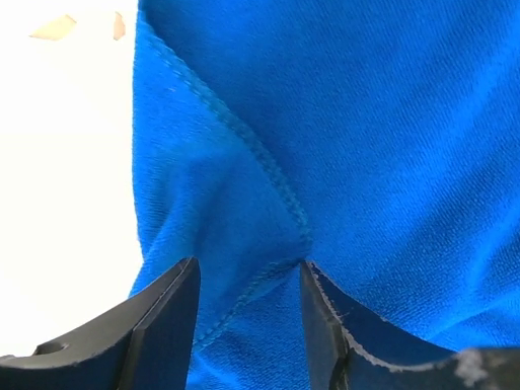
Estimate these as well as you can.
Question: Which side would I find the plain royal-blue soft cloth towel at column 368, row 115 on relative to my fingers, left or right?
Answer: Hmm, right.

Question: fingertips to the plain royal-blue soft cloth towel, forward component along the gripper's pointing direction only? Use millimetres. Roughly is fine.
Answer: Around 37 mm forward.

